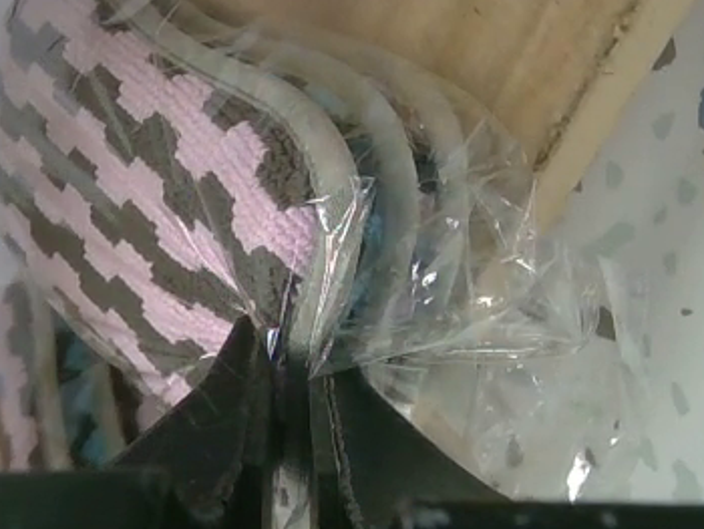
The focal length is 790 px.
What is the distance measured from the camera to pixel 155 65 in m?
0.15

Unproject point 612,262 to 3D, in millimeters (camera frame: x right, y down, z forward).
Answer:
(127, -1, 397)

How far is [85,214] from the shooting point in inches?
6.67

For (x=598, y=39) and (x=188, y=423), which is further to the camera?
(x=598, y=39)

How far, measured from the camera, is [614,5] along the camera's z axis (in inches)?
6.20

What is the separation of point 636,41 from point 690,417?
0.25 meters

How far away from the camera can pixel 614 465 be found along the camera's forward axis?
15.36 inches

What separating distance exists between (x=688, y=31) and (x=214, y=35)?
0.29m

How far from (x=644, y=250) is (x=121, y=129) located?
11.54 inches

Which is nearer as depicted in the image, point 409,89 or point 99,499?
point 99,499

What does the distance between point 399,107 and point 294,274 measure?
3.8 centimetres

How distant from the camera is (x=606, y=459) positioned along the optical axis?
39.3 centimetres

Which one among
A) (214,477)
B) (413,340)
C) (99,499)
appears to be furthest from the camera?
(413,340)

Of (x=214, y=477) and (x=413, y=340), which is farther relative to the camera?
(x=413, y=340)

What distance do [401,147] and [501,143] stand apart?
0.110 ft

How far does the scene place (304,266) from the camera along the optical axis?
0.408 feet

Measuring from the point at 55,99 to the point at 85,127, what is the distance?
1.4 cm

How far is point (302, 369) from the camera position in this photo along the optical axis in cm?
12.0

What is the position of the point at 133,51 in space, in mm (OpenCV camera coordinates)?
(-44, -43, 157)

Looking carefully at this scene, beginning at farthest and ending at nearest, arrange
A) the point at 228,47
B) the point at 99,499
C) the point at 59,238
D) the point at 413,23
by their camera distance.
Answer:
the point at 413,23
the point at 59,238
the point at 228,47
the point at 99,499

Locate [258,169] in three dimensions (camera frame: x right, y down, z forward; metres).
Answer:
(-0.016, -0.016, 0.133)

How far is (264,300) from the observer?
0.423 ft

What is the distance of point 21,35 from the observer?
183 mm
